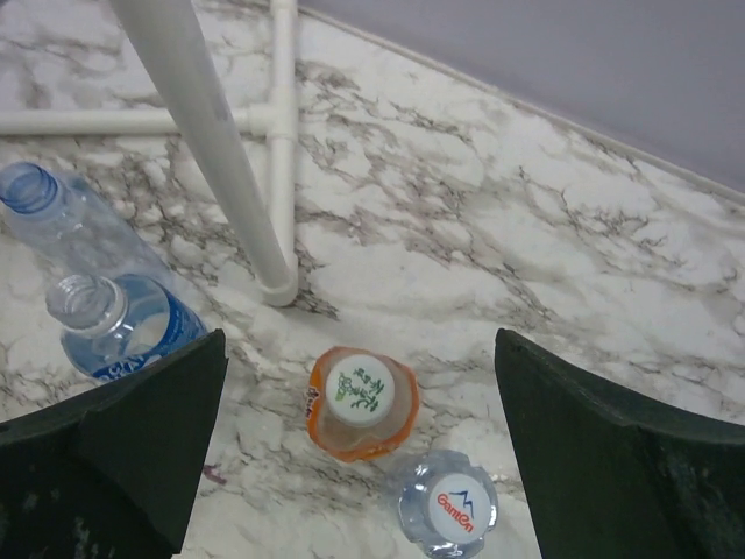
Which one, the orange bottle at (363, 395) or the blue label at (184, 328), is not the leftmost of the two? the orange bottle
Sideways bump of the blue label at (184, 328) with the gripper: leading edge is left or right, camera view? left
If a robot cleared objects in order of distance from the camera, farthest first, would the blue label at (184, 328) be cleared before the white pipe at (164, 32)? yes
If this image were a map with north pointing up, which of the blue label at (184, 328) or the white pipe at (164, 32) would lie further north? the white pipe
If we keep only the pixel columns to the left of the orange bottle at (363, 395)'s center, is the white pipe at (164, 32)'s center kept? yes
